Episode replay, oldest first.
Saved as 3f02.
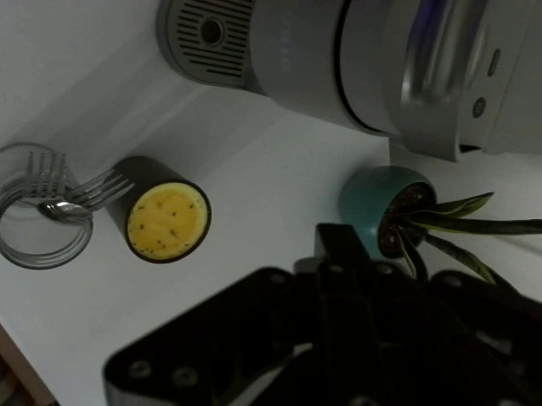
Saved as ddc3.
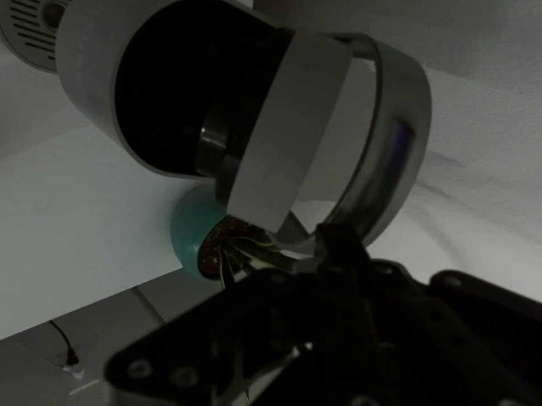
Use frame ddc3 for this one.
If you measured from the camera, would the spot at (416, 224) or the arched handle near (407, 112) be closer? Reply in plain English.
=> Of the spot at (416, 224) and the arched handle near (407, 112), the camera is closer to the arched handle near (407, 112).
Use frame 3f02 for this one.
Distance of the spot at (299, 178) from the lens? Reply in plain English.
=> The spot at (299, 178) lies at roughly 617 millimeters from the camera.
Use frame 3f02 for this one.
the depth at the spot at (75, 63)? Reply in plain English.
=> The distance between the lens and the spot at (75, 63) is 405 millimeters.
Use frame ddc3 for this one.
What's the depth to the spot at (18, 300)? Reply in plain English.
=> Relative to the camera, the spot at (18, 300) sits at a depth of 545 millimeters.
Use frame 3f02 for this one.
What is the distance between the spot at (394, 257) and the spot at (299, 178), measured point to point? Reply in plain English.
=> The straight-line distance between the spot at (394, 257) and the spot at (299, 178) is 181 millimeters.
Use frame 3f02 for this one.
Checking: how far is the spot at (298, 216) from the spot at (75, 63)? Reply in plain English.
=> The distance of the spot at (298, 216) from the spot at (75, 63) is about 371 millimeters.
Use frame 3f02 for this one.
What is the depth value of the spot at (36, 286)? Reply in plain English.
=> The z-distance from the camera to the spot at (36, 286) is 462 millimeters.
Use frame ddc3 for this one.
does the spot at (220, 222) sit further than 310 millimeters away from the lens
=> yes
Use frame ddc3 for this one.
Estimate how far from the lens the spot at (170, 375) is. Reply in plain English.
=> In camera coordinates, the spot at (170, 375) has a depth of 84 millimeters.
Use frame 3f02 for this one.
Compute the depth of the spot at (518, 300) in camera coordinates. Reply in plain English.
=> The range from the camera to the spot at (518, 300) is 113 millimeters.
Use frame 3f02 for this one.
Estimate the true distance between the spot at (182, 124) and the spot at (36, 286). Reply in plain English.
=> The straight-line distance between the spot at (182, 124) and the spot at (36, 286) is 246 millimeters.
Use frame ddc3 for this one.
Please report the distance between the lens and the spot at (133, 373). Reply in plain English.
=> The distance between the camera and the spot at (133, 373) comes out to 83 millimeters.
